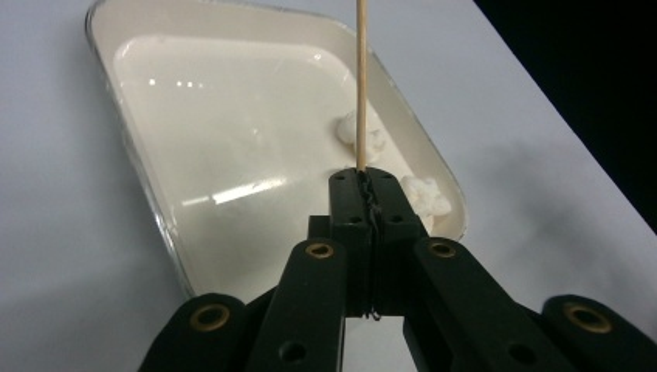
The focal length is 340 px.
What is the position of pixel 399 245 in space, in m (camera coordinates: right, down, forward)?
(0.017, 0.014, 0.079)

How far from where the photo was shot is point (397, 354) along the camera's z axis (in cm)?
13.9

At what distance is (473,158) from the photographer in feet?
0.823

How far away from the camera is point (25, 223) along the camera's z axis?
0.098 metres

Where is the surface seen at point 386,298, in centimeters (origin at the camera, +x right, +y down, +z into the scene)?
(1.4, 2.7, 8.1)

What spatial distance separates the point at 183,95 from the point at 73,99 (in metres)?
0.039

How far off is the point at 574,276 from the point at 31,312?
30.3 cm

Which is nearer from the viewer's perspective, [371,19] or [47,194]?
[47,194]

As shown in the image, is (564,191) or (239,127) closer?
(239,127)

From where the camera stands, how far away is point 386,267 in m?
0.080

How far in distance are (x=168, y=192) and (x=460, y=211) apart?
142mm

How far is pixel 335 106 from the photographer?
0.194m

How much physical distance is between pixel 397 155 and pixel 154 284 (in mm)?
142

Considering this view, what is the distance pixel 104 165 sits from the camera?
0.117 meters

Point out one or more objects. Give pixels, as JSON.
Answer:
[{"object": "thin wooden skewer", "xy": [360, 86]}]

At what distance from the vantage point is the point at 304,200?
0.151m

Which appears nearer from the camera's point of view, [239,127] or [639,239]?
[239,127]

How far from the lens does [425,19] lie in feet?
1.105
